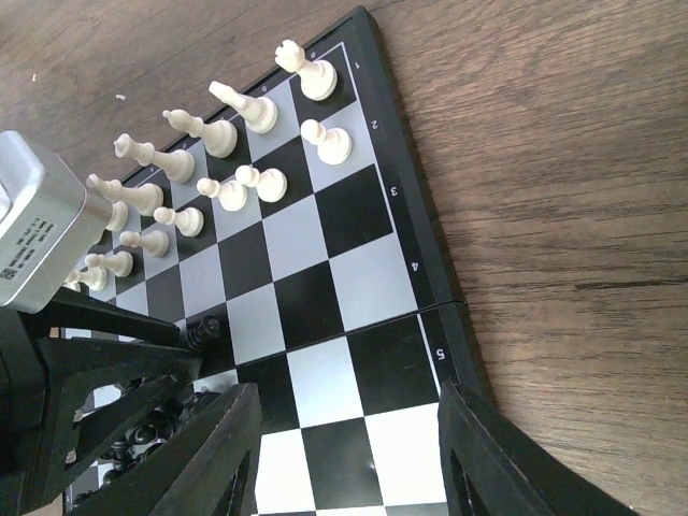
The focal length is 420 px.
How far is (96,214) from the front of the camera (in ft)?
0.43

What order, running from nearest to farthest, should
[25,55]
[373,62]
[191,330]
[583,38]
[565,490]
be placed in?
[565,490] → [583,38] → [373,62] → [191,330] → [25,55]

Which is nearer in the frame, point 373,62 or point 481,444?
point 481,444

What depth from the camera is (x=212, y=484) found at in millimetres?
68

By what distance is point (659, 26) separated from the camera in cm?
14.0

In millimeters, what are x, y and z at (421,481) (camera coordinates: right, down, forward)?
(28, 78, 146)

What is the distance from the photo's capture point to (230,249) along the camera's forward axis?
21.1 centimetres

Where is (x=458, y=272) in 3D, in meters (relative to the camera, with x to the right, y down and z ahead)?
(0.046, 0.006, 0.165)

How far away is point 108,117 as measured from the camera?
13.12 inches

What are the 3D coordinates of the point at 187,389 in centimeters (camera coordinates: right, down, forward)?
(-7.9, 6.7, 21.3)

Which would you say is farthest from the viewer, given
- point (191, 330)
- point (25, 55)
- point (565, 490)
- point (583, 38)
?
point (25, 55)

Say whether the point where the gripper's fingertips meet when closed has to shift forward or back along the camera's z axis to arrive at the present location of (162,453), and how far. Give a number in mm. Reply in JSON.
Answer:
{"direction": "back", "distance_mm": 32}

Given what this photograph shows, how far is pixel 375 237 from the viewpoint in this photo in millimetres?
169

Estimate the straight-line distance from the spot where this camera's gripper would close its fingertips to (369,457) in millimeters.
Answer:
75

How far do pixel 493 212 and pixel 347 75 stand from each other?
0.292 ft

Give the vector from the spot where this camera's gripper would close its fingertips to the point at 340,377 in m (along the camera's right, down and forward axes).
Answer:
(-0.002, 0.014, 0.073)

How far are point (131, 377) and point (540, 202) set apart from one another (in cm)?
17.2

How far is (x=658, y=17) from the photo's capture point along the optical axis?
0.14m

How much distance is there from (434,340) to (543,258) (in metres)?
0.05

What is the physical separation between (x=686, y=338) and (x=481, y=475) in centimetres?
9.7

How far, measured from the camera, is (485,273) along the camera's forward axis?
15.9 centimetres

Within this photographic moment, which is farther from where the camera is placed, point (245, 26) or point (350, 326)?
point (245, 26)

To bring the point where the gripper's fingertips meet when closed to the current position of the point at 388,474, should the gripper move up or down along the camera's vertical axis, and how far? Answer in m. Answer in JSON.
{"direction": "down", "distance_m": 0.045}

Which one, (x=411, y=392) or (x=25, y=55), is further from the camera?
(x=25, y=55)

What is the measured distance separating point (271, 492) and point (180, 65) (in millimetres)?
272

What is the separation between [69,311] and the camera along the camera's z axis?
0.17 metres

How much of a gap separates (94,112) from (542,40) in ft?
1.12
